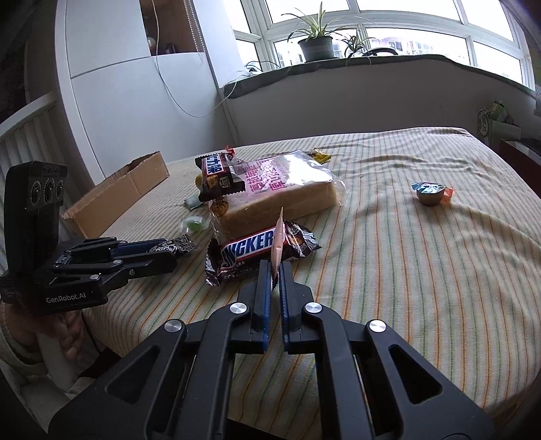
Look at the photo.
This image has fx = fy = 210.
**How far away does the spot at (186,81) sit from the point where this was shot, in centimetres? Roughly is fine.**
Around 63 centimetres

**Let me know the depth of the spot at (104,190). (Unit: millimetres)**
Around 283 millimetres

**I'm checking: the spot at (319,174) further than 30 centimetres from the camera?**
No

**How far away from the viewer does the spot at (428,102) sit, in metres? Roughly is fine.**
Around 0.51 metres

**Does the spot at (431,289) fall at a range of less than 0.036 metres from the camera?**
No

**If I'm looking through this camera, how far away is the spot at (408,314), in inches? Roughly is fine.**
Around 3 inches

